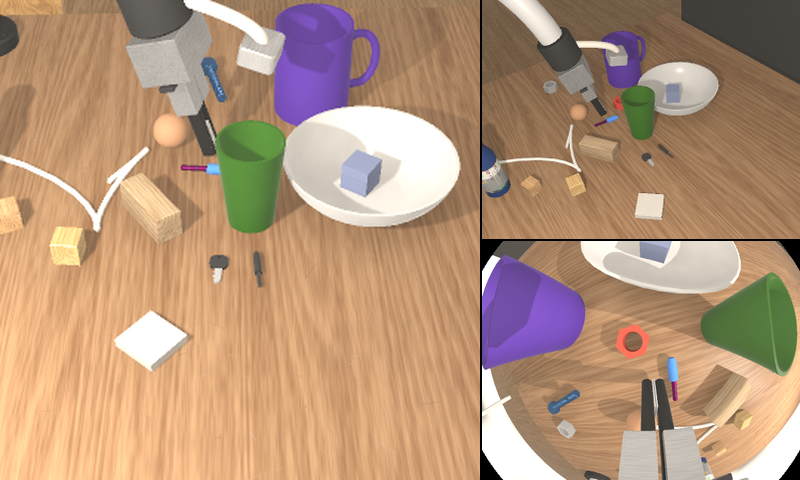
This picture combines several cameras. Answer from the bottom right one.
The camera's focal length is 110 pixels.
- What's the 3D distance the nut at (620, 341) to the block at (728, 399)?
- Measured in 3D, the distance from the nut at (620, 341) to the block at (728, 399) is 0.156 m.
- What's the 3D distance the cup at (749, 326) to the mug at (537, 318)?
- Measured in 3D, the distance from the cup at (749, 326) to the mug at (537, 318) is 0.141 m.
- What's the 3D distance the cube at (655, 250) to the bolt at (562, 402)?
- Measured in 3D, the distance from the cube at (655, 250) to the bolt at (562, 402) is 0.234 m.
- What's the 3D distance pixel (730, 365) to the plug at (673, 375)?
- Measured in 3D, the distance from pixel (730, 365) to the plug at (673, 375) is 0.098 m.
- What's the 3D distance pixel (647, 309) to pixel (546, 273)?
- Measured in 3D, the distance from pixel (647, 309) to pixel (546, 273) is 0.202 m.
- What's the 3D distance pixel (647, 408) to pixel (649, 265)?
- Measured in 3D, the distance from pixel (647, 408) to pixel (649, 265) is 0.161 m.
